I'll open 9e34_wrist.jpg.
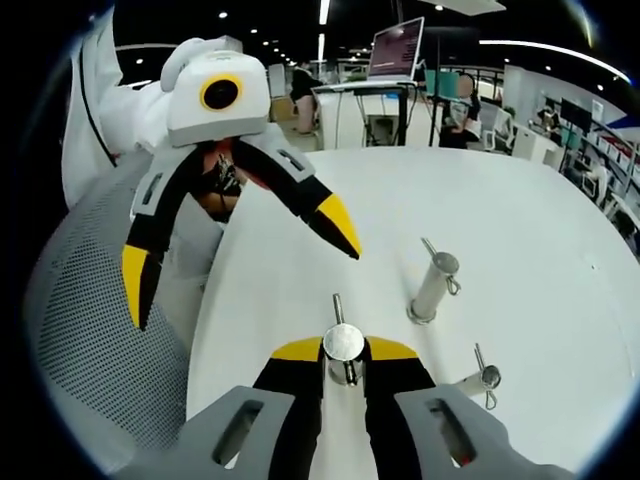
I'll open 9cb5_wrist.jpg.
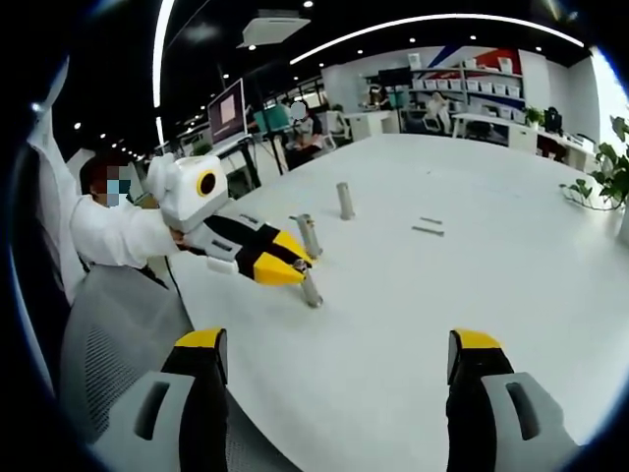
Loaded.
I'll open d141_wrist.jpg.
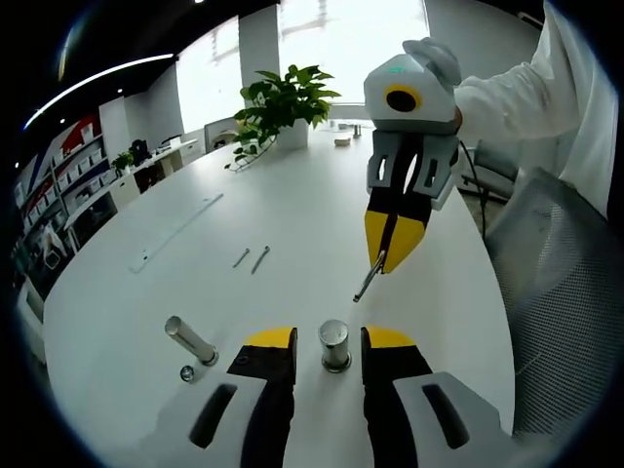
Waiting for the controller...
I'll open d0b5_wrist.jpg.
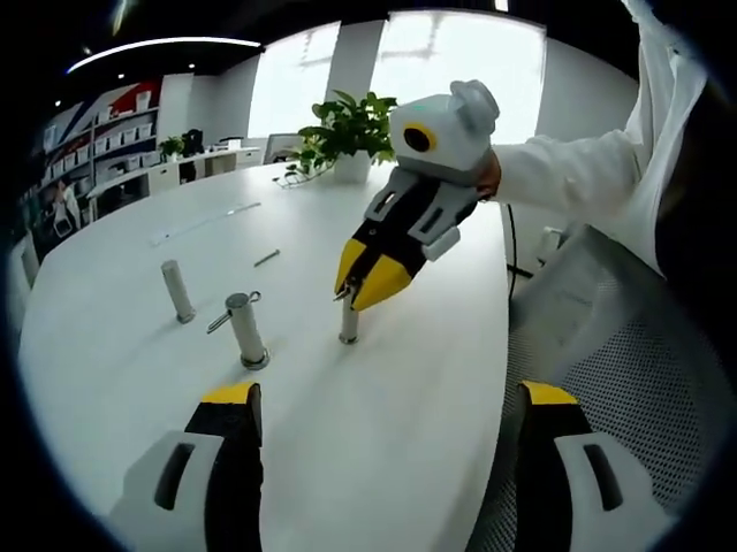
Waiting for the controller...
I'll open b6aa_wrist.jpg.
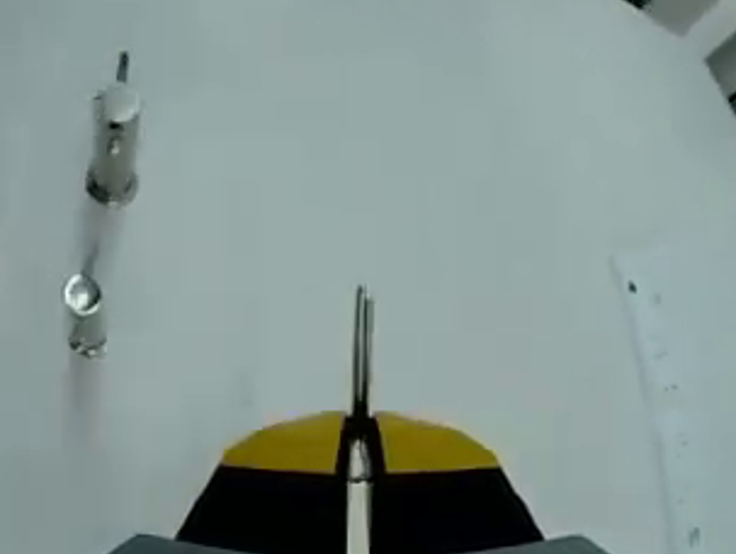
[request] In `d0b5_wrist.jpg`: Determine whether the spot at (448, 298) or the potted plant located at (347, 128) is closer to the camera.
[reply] The spot at (448, 298) is closer to the camera.
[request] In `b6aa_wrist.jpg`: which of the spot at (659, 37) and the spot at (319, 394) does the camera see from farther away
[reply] The spot at (659, 37) lies farther out.
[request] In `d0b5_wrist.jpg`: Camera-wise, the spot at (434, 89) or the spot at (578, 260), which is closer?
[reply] I'd say the spot at (578, 260).
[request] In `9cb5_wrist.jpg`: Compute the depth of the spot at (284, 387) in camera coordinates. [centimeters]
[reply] 15.8 centimetres.
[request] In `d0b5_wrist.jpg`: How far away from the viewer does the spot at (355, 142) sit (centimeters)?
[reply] Around 71.6 centimetres.
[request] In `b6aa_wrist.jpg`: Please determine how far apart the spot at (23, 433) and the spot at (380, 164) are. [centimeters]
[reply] Around 24.2 centimetres.
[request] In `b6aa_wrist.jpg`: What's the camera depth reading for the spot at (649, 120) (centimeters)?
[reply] That's 52.7 centimetres.
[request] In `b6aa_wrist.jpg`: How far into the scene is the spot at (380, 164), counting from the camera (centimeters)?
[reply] That's 30.6 centimetres.
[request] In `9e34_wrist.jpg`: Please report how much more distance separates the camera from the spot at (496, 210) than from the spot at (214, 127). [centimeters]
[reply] By about 15.6 centimetres.
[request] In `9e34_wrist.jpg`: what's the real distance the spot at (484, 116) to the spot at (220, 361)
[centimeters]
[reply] That's roughly 276.8 centimetres.
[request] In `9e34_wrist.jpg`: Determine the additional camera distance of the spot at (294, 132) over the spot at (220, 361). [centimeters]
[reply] I'd say 337.3 centimetres.
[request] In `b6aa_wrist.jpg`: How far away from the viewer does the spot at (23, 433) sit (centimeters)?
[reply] Approximately 17.1 centimetres.
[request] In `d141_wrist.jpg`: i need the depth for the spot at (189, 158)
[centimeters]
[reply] The camera is 244.1 centimetres from the spot at (189, 158).
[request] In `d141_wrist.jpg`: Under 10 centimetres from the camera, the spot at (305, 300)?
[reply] no
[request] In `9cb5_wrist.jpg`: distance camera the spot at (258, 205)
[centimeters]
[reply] That's 53.7 centimetres.
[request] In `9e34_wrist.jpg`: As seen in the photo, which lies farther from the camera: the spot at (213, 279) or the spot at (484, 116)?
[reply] It's the spot at (484, 116).
